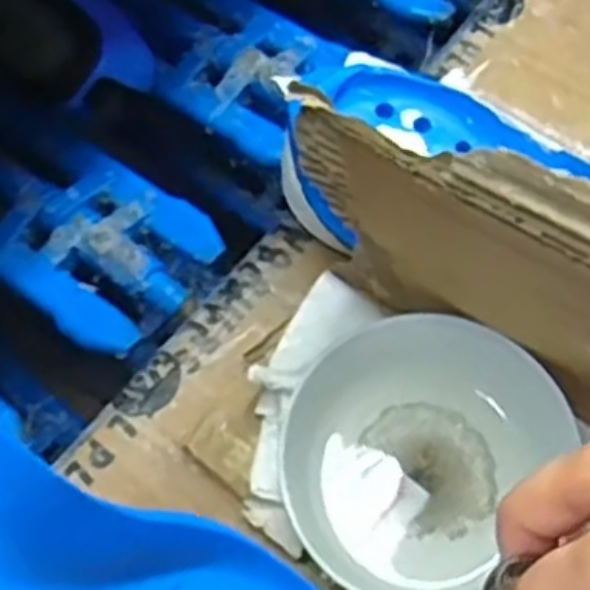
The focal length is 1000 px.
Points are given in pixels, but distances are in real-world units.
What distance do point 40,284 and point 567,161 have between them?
275 millimetres

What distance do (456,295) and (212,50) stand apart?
280 mm

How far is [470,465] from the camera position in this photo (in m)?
0.416

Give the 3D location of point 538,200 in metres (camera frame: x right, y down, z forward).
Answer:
(0.070, -0.027, 0.284)

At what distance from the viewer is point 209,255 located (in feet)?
1.767

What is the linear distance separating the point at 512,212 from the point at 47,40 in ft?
1.103

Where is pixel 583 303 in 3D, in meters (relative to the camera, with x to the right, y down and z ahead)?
(0.092, 0.003, 0.317)

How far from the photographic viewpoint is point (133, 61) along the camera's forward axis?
23.26 inches

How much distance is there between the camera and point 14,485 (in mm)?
161

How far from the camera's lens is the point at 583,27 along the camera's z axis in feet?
1.809

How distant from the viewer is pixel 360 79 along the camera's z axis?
44.1 cm

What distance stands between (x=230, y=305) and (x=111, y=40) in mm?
204

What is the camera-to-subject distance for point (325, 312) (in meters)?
0.452

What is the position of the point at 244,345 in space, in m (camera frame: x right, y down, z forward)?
(-0.023, 0.022, 0.465)

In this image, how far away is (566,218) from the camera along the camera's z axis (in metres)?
0.283

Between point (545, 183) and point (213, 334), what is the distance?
22.6 centimetres

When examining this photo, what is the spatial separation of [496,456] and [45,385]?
40.2 cm

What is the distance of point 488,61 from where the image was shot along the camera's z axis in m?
0.543
